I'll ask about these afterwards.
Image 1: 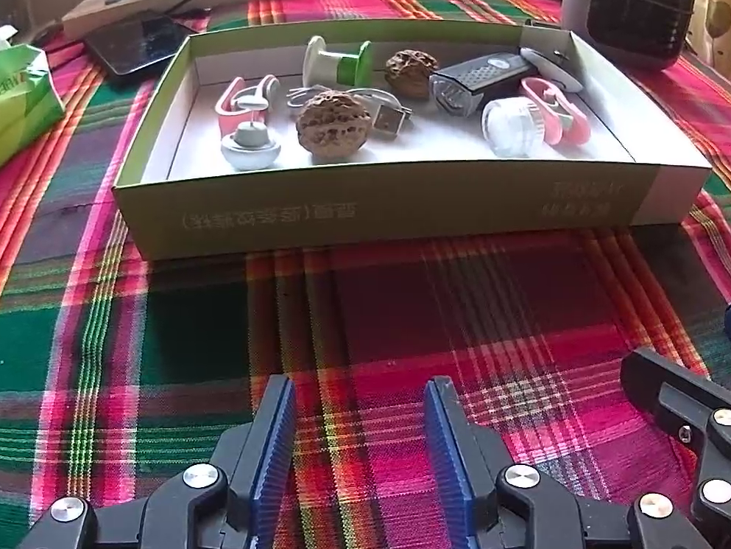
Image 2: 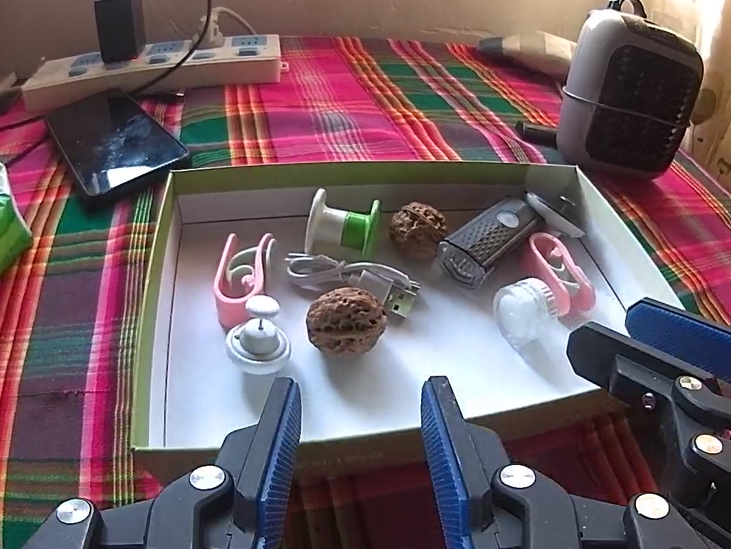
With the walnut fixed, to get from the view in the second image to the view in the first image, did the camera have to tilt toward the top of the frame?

no

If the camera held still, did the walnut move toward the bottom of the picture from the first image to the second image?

yes

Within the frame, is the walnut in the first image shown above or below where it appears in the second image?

above

